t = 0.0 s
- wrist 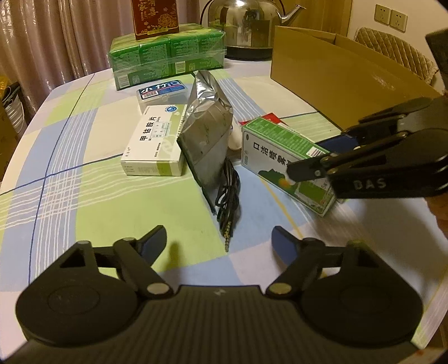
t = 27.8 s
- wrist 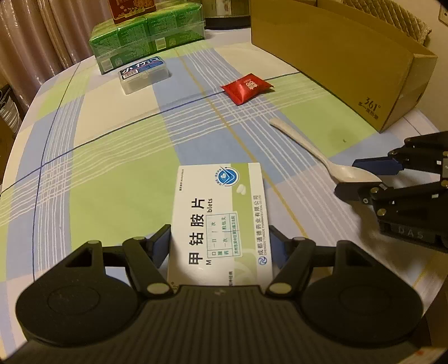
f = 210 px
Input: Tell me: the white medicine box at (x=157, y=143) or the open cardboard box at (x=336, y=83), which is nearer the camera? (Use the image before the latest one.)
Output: The white medicine box
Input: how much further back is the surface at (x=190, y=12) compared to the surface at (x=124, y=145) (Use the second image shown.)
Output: 11.1 centimeters
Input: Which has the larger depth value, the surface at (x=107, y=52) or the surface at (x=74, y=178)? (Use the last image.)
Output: The surface at (x=107, y=52)
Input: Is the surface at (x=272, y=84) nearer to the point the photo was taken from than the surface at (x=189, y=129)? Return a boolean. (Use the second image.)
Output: False
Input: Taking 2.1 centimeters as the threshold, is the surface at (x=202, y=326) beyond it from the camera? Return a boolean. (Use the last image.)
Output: True
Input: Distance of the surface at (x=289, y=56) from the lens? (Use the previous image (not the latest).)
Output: 32.6 centimeters
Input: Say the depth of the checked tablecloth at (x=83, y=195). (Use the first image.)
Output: 19.7 centimeters
